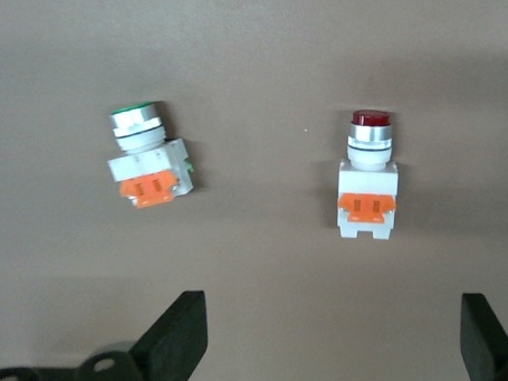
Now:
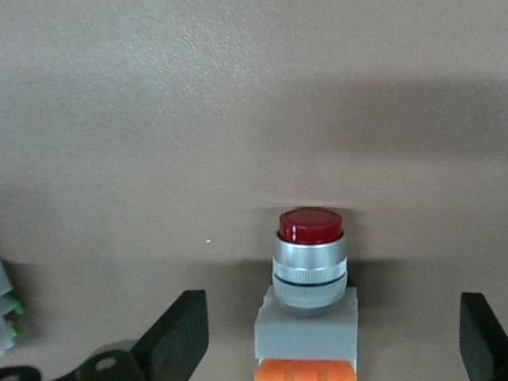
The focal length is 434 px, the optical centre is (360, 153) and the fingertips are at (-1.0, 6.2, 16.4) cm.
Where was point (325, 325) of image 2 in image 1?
[378, 174]
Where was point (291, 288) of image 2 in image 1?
[359, 152]
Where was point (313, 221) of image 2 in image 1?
[373, 114]
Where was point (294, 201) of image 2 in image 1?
[359, 106]
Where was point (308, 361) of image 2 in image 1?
[368, 194]
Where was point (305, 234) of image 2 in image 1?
[369, 120]
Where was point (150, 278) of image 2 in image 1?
[269, 152]
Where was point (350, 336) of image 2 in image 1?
[392, 181]
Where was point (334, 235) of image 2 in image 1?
[385, 122]
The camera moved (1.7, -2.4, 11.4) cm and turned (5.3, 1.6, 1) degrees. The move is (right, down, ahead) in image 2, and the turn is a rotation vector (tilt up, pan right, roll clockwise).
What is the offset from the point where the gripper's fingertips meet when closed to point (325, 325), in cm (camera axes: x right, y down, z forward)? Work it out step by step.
Match in image 1: (378, 174)
Lens distortion: small
Without the rotation = (378, 174) rotated by (-5.3, -1.6, -1) degrees = (367, 214)
Disparity in y = 214 - 325 = -111 px
Pixels from centre = 214 - 153 = 61 px
Depth = (focal length * move down - pixels from centre * move ahead) / disparity = (434 * (-2.4) - 61 * 11.4) / (-111) = (-1041.6 - 695.4) / (-111) = -1737 / (-111) = 15.6 cm
Right of the camera = (x - centre x) * depth / focal length = (325 - 360) * 15.6 / 434 = -1.3 cm
Down from the camera = (y - centre y) * depth / focal length = (325 - 153) * 15.6 / 434 = 6.2 cm
Offset = (right, down, depth) - fingertips = (-1.3, 6.2, 15.6) - (-1.0, 6.2, 16.4) = (-0.3, 0.0, -0.8) cm
If I closed now, would that point be between the fingertips? yes
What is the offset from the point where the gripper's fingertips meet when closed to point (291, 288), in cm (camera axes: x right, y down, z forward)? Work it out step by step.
Match in image 1: (359, 152)
Lens distortion: small
Without the rotation = (359, 152) rotated by (-5.3, -1.6, -1) degrees = (347, 192)
Disparity in y = 192 - 288 = -96 px
Pixels from centre = 192 - 153 = 39 px
Depth = (focal length * move down - pixels from centre * move ahead) / disparity = (434 * (-2.4) - 39 * 11.4) / (-96) = (-1041.6 - 444.6) / (-96) = -1486.2 / (-96) = 15.5 cm
Right of the camera = (x - centre x) * depth / focal length = (291 - 360) * 15.5 / 434 = -2.5 cm
Down from the camera = (y - centre y) * depth / focal length = (288 - 153) * 15.5 / 434 = 4.8 cm
Offset = (right, down, depth) - fingertips = (-2.5, 4.8, 15.5) - (-1.0, 6.2, 16.4) = (-1.5, -1.4, -0.9) cm
If I closed now, would that point be between the fingertips? maybe
